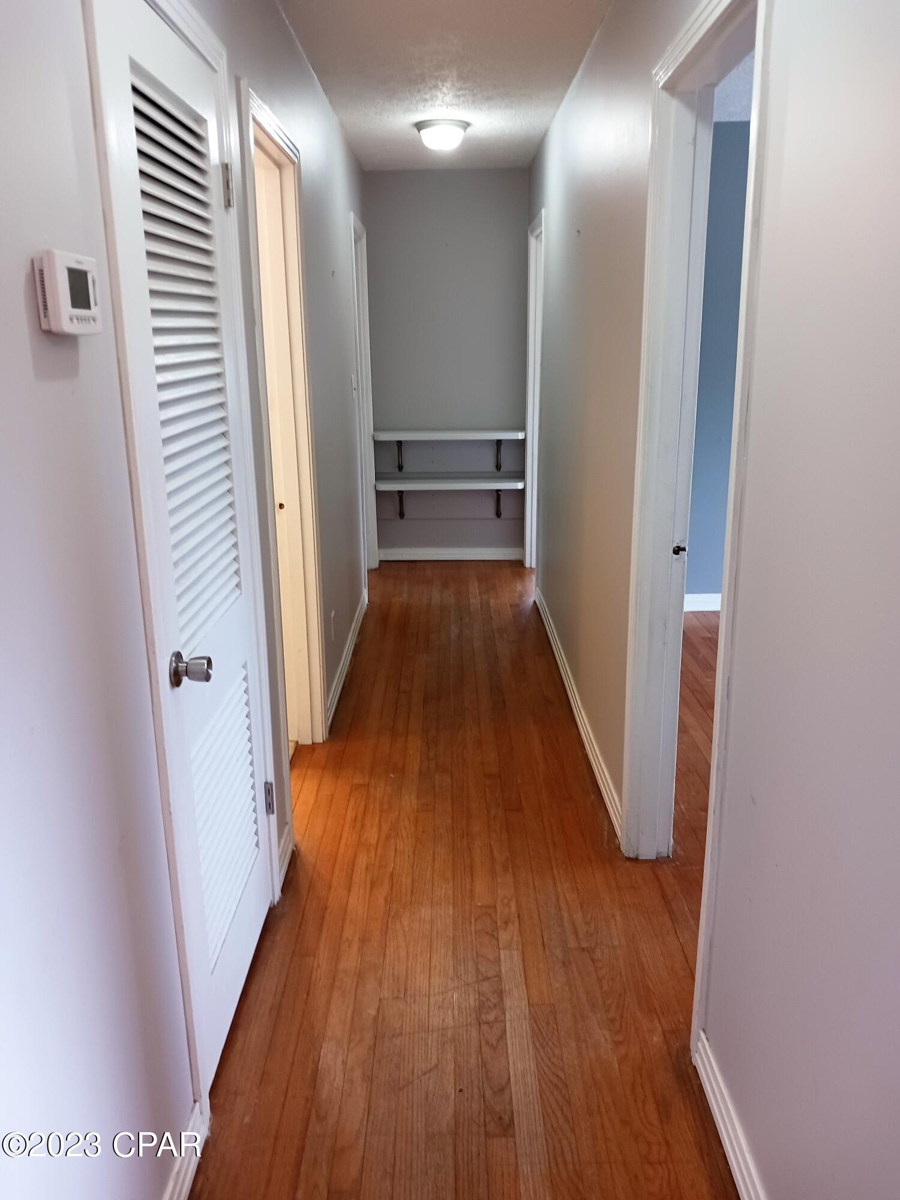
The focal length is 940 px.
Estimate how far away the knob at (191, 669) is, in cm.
169.9
